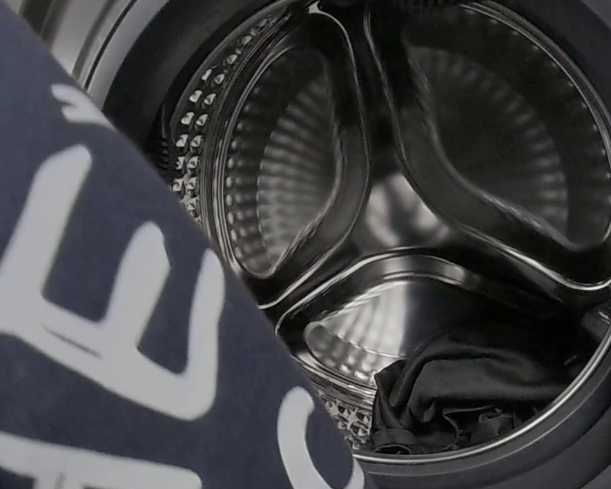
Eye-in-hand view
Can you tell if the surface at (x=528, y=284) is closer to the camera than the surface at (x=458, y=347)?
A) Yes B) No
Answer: B
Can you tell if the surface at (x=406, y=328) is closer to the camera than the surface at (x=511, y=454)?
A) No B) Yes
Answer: A
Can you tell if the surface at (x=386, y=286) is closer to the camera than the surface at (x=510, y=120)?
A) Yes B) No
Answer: B
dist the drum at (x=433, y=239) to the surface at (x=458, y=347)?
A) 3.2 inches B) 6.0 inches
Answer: B
